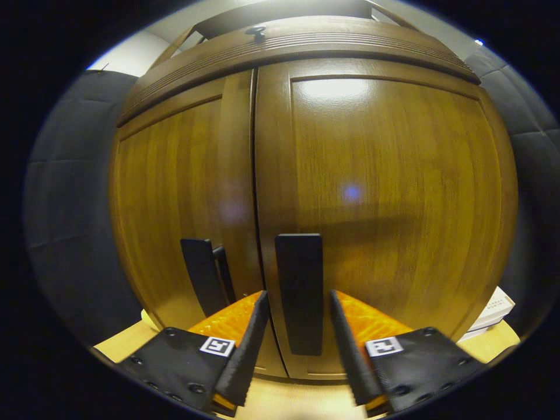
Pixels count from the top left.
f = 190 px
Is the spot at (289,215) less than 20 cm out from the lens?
yes
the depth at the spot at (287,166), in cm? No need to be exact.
Its depth is about 14 cm.
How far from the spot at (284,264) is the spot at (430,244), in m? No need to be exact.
I'd say 0.13 m.
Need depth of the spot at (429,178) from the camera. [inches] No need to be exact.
Somewhere near 4 in.
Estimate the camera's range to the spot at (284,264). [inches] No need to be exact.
Maybe 5 in.
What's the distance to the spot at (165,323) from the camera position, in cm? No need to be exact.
Depth: 24 cm.
